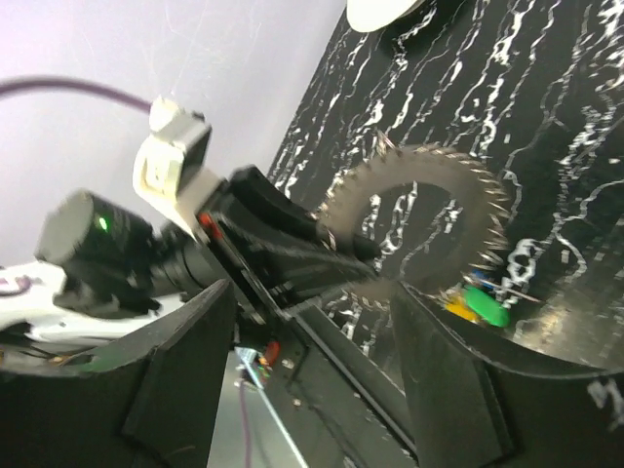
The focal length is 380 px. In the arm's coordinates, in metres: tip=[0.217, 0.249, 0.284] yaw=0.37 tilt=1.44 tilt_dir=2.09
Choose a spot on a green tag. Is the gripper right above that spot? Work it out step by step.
Green tag: pixel (486, 307)
Where the gripper would land: (562, 366)
Gap right in the image ~ -0.043 m
Gap up in the image ~ 0.057 m
Image right, in the arm's axes = (cos(yaw), sin(yaw)) = (cos(0.37), sin(0.37)) = (0.932, 0.362)
Image up, in the arm's axes = (-sin(yaw), cos(yaw)) = (-0.362, 0.932)
Move = gap right * image right + gap up * image up = -0.043 * (0.932, 0.362) + 0.057 * (-0.362, 0.932) = (-0.061, 0.038) m
Target = tip + move = (0.217, 0.249) + (-0.061, 0.038) = (0.156, 0.287) m
Distance to move = sqrt((-0.061)**2 + 0.038**2) = 0.072 m
Lined up (within 0.02 m)? 0.072 >= 0.02, so no
